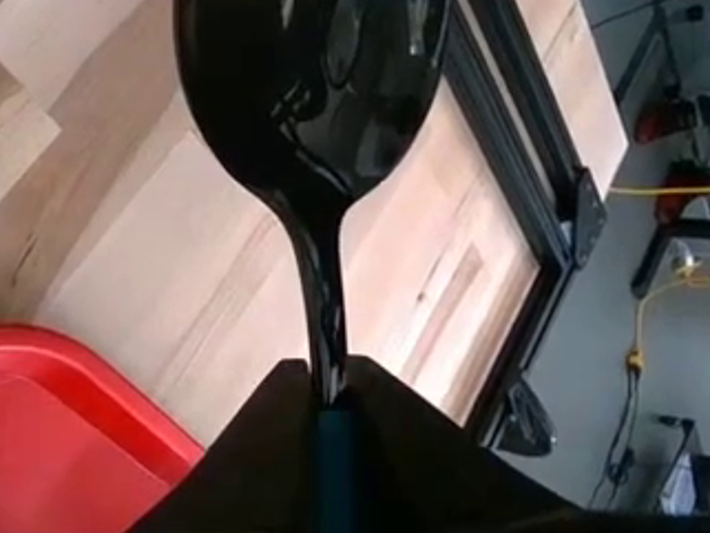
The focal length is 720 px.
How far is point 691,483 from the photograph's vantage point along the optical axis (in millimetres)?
3459

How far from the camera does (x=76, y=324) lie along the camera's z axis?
0.292 meters

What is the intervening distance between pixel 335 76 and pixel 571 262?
20.73 inches

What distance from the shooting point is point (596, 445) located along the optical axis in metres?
3.043

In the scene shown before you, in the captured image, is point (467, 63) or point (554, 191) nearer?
point (467, 63)

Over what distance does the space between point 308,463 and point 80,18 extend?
26.4 cm

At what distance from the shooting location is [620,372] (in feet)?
10.345

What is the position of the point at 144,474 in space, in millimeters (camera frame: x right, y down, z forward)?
(-98, 97, 322)

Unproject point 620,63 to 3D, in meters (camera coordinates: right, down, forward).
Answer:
(0.985, -0.770, 2.864)

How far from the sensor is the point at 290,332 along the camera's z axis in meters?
0.392

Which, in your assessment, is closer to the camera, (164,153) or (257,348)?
(164,153)

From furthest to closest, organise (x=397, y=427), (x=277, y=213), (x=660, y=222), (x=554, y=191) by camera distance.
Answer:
(x=660, y=222) → (x=554, y=191) → (x=277, y=213) → (x=397, y=427)

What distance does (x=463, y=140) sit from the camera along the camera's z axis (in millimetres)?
503

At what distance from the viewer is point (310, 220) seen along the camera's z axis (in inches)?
4.07

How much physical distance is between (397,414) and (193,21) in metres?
0.058

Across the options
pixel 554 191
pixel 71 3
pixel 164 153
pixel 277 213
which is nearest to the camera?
pixel 277 213

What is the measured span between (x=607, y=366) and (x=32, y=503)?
3006mm

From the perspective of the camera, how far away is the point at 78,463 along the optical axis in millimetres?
295

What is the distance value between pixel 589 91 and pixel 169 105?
43.6cm

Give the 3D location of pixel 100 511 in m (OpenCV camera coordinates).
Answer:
(-0.113, 0.109, 0.305)

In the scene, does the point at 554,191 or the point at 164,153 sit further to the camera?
the point at 554,191

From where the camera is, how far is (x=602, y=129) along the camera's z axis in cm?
66.8

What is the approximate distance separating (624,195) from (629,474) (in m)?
1.245
